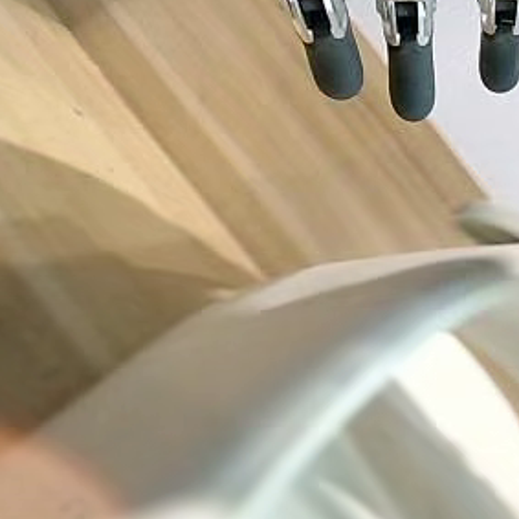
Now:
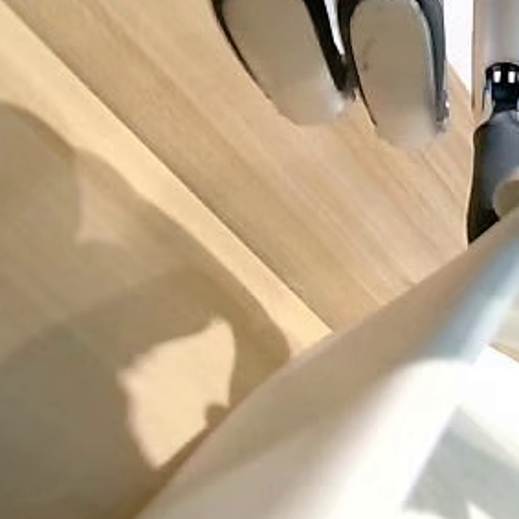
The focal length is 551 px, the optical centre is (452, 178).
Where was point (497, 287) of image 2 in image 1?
moved
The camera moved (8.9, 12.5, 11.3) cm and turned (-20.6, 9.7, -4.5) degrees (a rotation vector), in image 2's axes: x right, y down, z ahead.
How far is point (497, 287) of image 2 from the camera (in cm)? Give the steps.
In image 1: it moved, so can't triangulate
Depth by eye ≈ 7.3 cm
